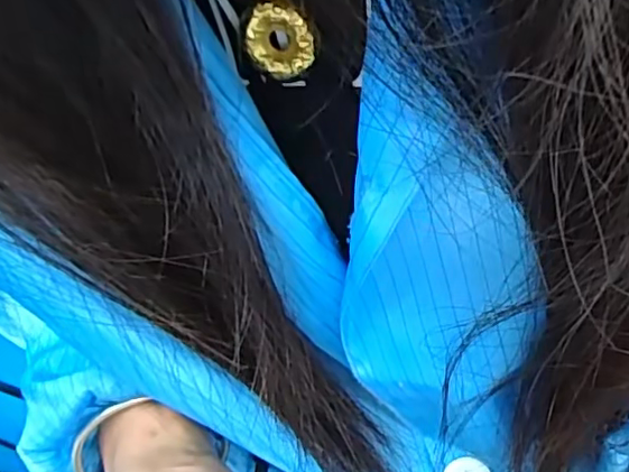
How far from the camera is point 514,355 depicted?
0.562 ft

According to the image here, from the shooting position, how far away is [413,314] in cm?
17.7

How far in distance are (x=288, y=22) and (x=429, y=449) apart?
0.160 m

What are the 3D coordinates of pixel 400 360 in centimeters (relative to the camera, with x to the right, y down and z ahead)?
(2.7, 3.8, 18.5)

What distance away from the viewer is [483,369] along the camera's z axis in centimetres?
17.5

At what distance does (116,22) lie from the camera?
15.1 cm

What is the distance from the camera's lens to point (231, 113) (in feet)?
0.535

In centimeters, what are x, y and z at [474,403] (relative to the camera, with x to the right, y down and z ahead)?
(5.0, 5.1, 18.2)

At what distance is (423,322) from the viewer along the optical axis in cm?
17.6

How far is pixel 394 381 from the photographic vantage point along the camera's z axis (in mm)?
190

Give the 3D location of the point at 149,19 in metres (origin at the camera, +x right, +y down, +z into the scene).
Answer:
(-0.034, -0.045, 0.154)

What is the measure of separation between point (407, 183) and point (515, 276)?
0.040m

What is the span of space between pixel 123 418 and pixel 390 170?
0.175m

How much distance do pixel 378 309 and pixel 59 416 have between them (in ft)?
0.458

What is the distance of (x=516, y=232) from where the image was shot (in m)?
0.154

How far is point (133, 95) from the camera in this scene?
15.5cm
